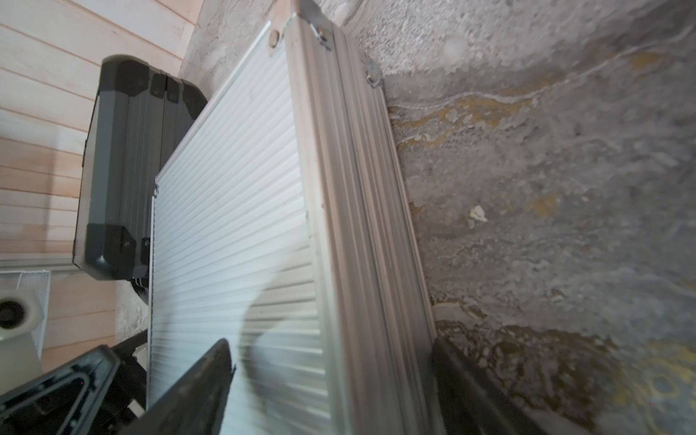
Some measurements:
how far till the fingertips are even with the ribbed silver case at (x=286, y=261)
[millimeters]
About 8 millimeters.
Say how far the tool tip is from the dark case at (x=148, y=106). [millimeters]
About 298 millimeters.
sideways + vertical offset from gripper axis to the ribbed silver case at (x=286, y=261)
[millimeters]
Left by 18 millimeters, up by 35 millimeters.
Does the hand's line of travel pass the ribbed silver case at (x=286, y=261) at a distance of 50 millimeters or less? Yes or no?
Yes.
